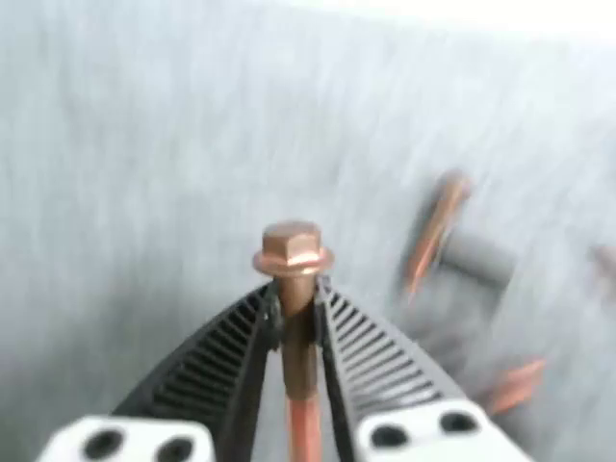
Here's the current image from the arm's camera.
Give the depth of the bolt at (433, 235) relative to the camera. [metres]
0.22

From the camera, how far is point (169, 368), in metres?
0.09

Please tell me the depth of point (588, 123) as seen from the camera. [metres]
0.32

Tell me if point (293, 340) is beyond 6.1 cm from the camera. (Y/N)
Y

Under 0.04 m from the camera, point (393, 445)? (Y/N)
N

